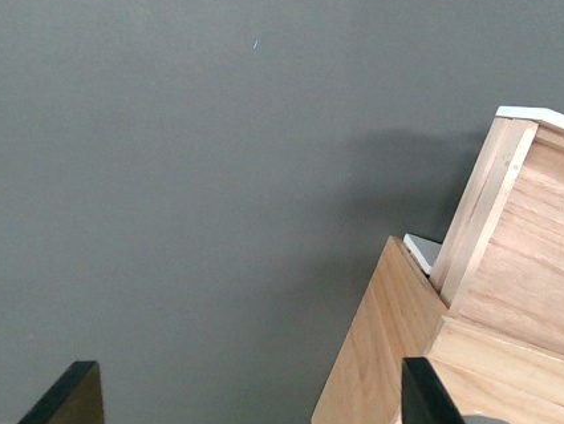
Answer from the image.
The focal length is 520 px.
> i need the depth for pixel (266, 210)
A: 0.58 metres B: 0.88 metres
A
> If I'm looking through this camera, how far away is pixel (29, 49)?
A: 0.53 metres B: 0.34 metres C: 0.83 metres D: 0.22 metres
A
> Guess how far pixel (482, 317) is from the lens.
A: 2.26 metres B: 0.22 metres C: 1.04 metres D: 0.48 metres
D
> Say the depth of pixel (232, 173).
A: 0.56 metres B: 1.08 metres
A
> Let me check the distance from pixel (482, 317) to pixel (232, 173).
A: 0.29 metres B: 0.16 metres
A
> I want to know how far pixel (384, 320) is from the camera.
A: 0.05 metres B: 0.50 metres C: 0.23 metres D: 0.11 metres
B
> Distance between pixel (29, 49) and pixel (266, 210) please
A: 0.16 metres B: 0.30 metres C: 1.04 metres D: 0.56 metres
B
